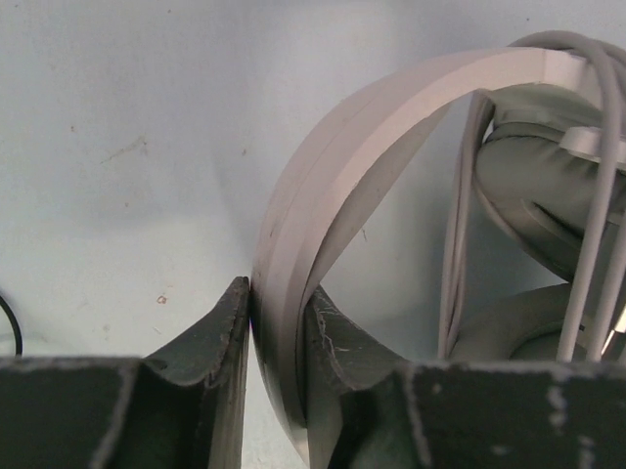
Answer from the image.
the depth at point (422, 82), in cm? I'd say 11 cm.
the depth at point (202, 185), in cm? I'd say 19 cm.
the depth at point (532, 218), in cm? I'd say 17 cm.
